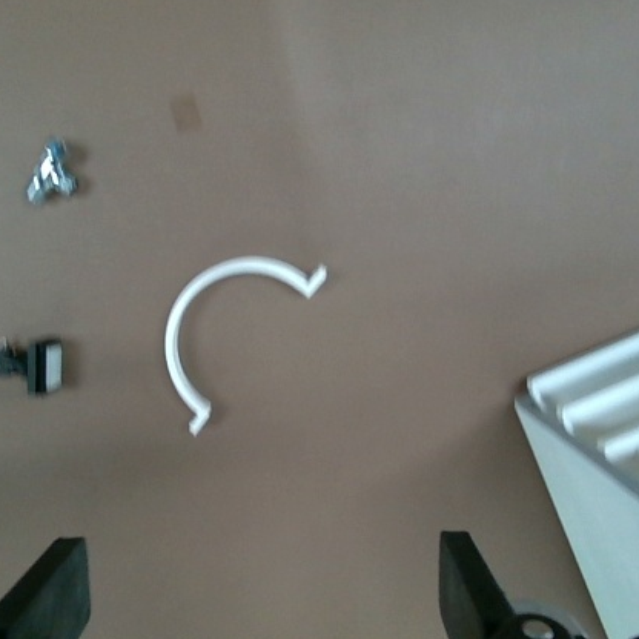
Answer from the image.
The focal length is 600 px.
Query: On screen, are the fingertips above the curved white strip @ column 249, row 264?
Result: no
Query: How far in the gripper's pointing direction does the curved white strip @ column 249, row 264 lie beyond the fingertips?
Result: approx. 0.405 meters
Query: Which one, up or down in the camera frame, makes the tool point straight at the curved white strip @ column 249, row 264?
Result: up
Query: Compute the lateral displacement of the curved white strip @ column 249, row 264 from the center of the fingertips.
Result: 0.042 meters left
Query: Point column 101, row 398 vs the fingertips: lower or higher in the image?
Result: higher
